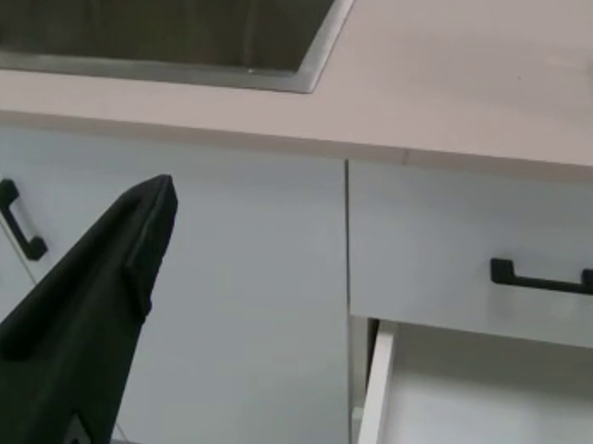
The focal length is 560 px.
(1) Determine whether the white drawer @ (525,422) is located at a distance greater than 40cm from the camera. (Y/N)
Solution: Y.
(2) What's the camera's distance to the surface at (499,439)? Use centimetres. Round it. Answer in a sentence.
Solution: The distance between the lens and the surface at (499,439) is 64cm.
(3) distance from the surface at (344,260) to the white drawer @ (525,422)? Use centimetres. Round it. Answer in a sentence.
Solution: The straight-line distance between the surface at (344,260) and the white drawer @ (525,422) is 33cm.
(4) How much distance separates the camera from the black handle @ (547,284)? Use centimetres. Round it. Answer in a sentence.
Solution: The black handle @ (547,284) lies at roughly 46cm from the camera.
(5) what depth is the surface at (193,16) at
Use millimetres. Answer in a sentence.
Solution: The camera is separated from the surface at (193,16) by 858mm.
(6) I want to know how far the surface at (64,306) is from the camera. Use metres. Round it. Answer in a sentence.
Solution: Looking through the camera, the surface at (64,306) is about 0.09m away.
